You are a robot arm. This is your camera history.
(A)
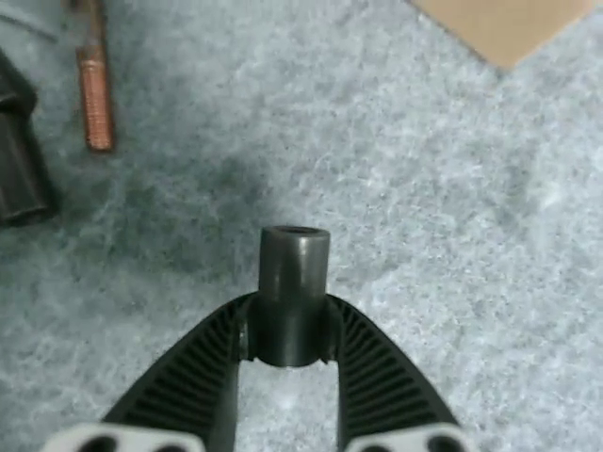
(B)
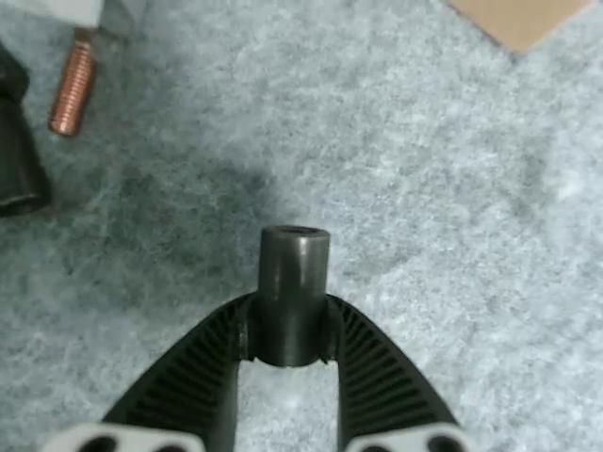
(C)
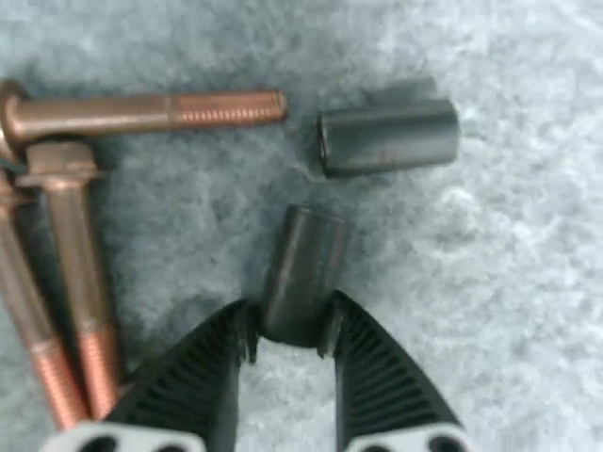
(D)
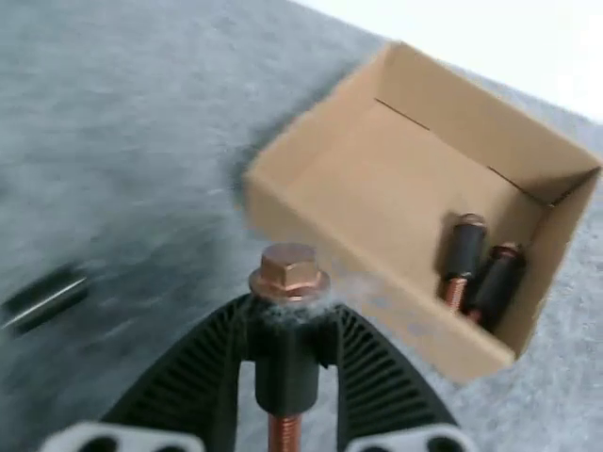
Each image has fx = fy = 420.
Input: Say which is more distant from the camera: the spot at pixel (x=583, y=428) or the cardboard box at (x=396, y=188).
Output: The cardboard box at (x=396, y=188).
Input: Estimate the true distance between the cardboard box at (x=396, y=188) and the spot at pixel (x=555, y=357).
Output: Approximately 5.3 inches.
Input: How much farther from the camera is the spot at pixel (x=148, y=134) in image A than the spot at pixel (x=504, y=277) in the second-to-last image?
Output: 1.1 inches.
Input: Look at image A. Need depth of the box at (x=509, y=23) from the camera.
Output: Approximately 6.0 inches.
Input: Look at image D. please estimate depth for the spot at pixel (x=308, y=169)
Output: Approximately 11.0 inches.
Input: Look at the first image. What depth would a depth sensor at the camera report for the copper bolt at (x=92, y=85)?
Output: Approximately 5.8 inches.
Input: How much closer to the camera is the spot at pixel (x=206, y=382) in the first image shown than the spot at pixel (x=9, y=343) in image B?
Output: 1.8 inches.
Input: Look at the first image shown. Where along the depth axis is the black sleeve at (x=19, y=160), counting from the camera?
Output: Approximately 5.3 inches.
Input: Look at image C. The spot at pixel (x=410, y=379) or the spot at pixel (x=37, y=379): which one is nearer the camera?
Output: The spot at pixel (x=410, y=379).
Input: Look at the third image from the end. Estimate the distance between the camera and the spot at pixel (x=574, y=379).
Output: Approximately 6.1 inches.
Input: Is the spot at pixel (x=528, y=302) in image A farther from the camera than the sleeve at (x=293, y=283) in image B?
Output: Yep.
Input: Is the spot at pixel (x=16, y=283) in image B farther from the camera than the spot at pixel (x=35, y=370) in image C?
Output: Yep.
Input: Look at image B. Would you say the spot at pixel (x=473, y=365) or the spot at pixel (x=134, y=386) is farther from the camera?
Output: The spot at pixel (x=473, y=365).
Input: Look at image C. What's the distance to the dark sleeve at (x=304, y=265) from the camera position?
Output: Approximately 4.3 inches.
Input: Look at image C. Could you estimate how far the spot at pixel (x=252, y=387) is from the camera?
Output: Approximately 4.7 inches.
